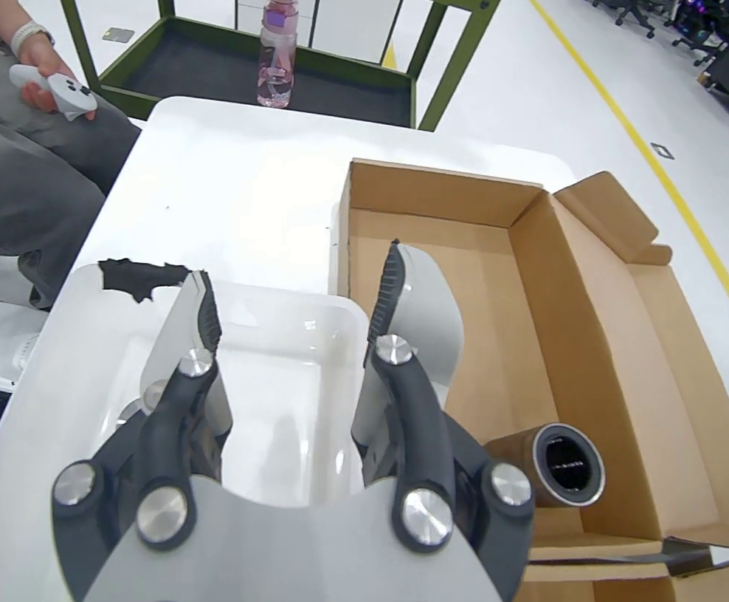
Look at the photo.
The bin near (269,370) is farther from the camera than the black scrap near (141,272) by 9.2 cm.
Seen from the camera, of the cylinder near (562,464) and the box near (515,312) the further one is the box.
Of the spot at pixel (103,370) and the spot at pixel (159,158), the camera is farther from the spot at pixel (159,158).
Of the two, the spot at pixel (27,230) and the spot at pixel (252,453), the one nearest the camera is the spot at pixel (252,453).
